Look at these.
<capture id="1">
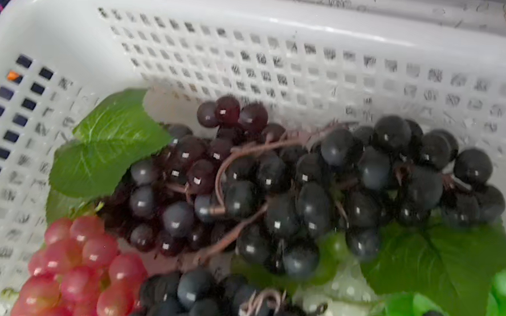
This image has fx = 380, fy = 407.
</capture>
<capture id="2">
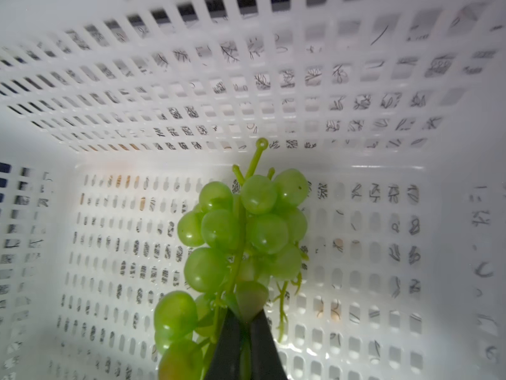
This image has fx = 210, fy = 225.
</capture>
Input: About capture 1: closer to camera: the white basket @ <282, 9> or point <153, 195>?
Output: white basket @ <282, 9>
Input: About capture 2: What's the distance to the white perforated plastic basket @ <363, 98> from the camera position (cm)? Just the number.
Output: 9.5
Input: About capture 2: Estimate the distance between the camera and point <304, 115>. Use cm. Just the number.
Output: 10.8
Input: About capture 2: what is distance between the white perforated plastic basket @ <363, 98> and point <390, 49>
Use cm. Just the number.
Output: 2.1
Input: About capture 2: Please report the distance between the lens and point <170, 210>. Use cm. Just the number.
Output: 15.8
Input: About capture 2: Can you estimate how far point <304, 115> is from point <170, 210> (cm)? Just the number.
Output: 11.3
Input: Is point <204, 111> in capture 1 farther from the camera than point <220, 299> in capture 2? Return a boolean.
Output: true
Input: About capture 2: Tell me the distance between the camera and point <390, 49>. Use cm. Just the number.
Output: 7.5
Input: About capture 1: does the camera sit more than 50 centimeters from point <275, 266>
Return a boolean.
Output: false
